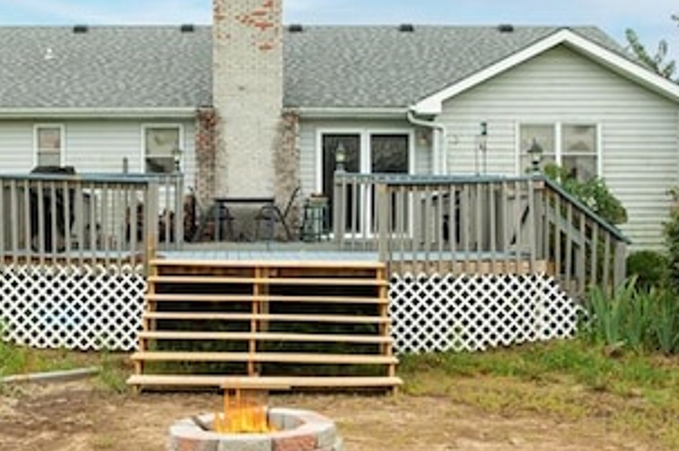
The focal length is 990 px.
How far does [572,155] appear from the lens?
17.4 metres

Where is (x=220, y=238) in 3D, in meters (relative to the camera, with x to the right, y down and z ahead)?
(-1.87, 0.21, 15.55)

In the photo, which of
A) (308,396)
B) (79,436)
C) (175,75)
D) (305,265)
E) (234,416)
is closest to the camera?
(234,416)

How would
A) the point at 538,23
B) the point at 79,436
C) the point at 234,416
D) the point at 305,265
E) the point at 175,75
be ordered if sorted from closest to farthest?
1. the point at 234,416
2. the point at 79,436
3. the point at 305,265
4. the point at 175,75
5. the point at 538,23

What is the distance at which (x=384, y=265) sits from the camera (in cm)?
1083

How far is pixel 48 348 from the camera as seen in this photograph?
34.0ft

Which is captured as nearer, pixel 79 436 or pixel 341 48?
pixel 79 436

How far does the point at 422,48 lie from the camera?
66.9 ft

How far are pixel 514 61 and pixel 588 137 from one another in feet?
6.15

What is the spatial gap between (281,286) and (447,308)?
5.99ft

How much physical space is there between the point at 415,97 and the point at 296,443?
40.5ft

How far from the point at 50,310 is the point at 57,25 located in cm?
1189

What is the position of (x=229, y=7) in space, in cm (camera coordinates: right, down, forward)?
(-185, -364, 1666)

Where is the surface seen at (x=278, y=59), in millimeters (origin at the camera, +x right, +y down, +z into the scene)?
(-1029, -2780, 16772)

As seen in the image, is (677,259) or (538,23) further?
(538,23)

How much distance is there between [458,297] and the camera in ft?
36.5

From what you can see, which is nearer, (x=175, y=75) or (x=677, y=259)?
(x=677, y=259)

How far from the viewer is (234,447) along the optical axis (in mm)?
5384

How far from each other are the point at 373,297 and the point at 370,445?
384cm

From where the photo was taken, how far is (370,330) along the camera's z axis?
35.0 ft

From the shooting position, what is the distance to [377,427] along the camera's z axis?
24.5 ft

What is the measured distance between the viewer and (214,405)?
8.29m

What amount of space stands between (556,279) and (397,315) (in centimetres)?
186
